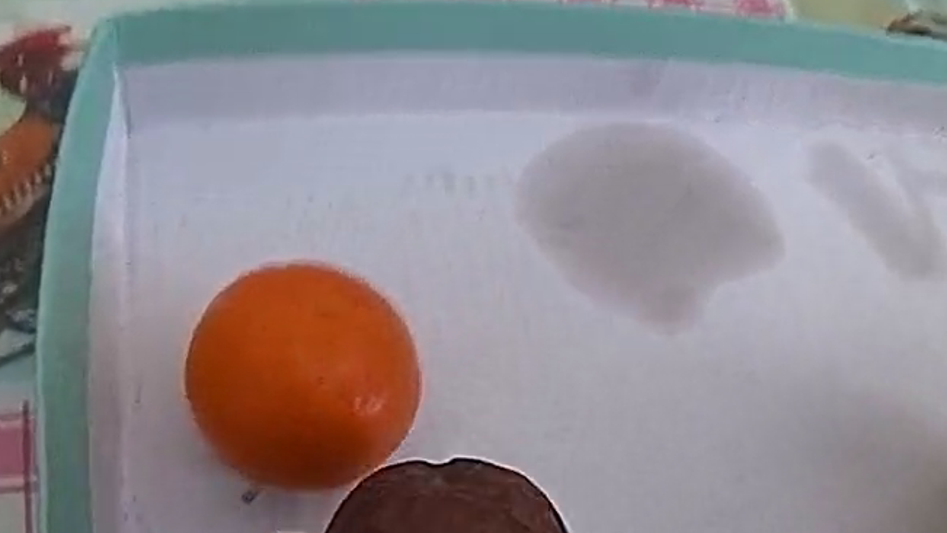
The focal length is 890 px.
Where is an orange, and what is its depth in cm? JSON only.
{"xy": [303, 367], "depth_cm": 12.6}
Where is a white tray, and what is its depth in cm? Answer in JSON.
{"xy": [796, 459], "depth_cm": 16.6}
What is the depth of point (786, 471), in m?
0.17
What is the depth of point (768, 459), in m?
0.17
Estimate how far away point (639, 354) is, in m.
0.17
